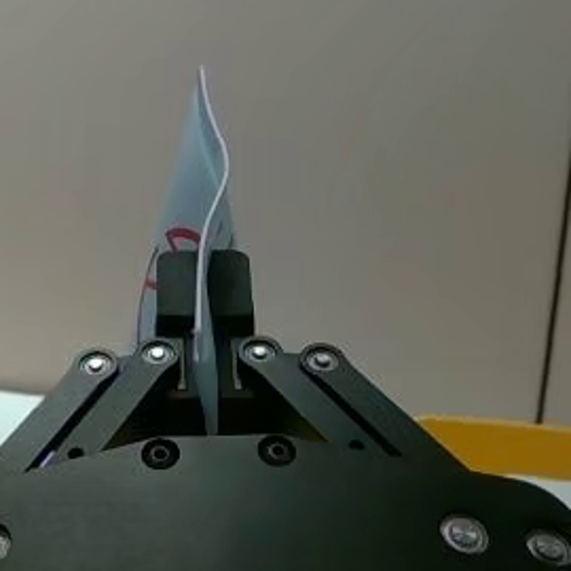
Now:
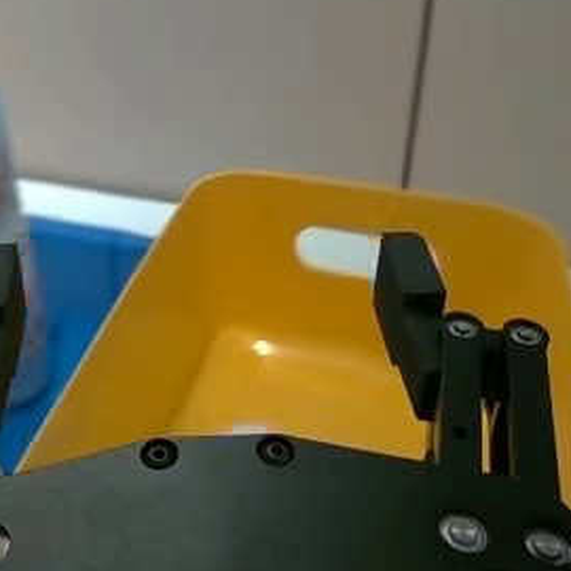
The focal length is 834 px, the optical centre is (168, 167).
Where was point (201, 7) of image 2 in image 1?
[309, 210]
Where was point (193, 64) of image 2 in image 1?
[298, 270]
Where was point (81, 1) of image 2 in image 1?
[168, 207]
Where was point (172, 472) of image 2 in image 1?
on the gripper
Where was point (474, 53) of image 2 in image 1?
out of view
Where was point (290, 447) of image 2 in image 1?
on the gripper
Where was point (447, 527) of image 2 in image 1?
on the gripper
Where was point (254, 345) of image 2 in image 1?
out of view
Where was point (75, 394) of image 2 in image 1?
out of view
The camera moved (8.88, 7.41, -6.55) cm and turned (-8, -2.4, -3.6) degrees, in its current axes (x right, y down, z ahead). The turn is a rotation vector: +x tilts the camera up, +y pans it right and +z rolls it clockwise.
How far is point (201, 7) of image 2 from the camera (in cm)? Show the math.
Same point in image 1: (309, 210)
Lens distortion: small
With the camera's turn undone = (309, 210) rotated by (8, 2.4, 3.6) degrees = (346, 103)
Disparity in x = 346 − 201 = 145 px
Pixels from centre = 346 − 168 = 178 px
Depth = (focal length × move right − pixels from centre × move ahead) ÷ disparity = (834 × 8.88 − 178 × (-6.55)) ÷ 145 = (7405.92 − (-1165.9)) ÷ 145 = 8571.82 ÷ 145 = 59.1 cm
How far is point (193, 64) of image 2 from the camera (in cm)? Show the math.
Same point in image 1: (298, 270)
Lens distortion: small
With the camera's turn undone = (298, 270) rotated by (8, 2.4, 3.6) degrees = (330, 162)
Disparity in x = 330 − 193 = 137 px
Pixels from centre = 330 − 168 = 162 px
Depth = (focal length × move right − pixels from centre × move ahead) ÷ disparity = (834 × 8.88 − 162 × (-6.55)) ÷ 137 = (7405.92 − (-1061.1)) ÷ 137 = 8467.02 ÷ 137 = 61.8 cm
